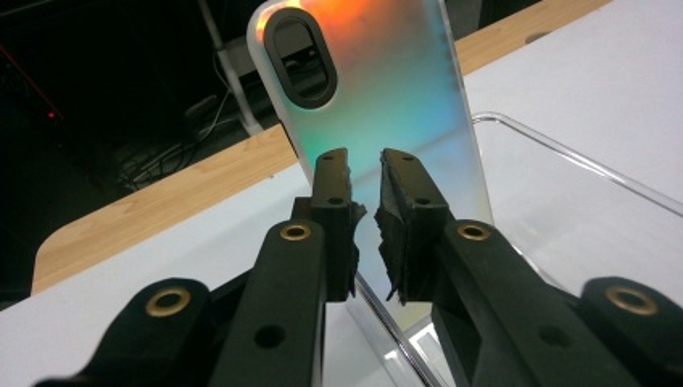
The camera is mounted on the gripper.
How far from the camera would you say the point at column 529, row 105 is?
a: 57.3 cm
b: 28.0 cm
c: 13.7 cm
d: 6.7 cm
b
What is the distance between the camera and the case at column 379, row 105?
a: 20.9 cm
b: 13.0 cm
b
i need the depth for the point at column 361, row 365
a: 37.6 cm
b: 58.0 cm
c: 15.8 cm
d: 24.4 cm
c
